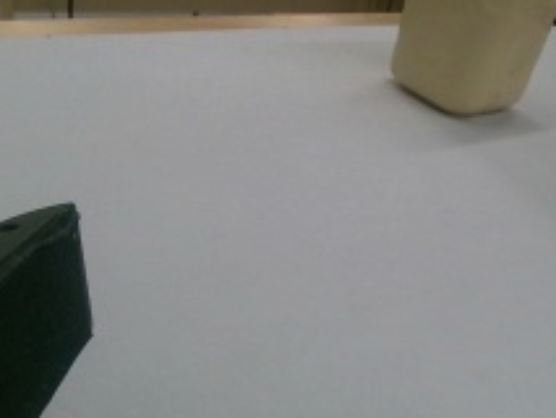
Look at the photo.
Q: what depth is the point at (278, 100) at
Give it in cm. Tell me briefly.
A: Approximately 37.6 cm.
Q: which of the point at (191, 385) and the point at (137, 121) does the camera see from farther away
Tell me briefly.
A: The point at (137, 121) is more distant.
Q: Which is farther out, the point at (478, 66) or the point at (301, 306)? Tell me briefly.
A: The point at (478, 66) is the more distant one.
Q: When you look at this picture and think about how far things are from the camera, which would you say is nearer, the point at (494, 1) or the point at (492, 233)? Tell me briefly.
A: The point at (492, 233), it seems.
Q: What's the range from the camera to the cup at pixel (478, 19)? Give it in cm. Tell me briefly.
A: The cup at pixel (478, 19) sits about 35.4 cm away.
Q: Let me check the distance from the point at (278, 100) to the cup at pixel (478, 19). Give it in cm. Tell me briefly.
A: approx 13.8 cm
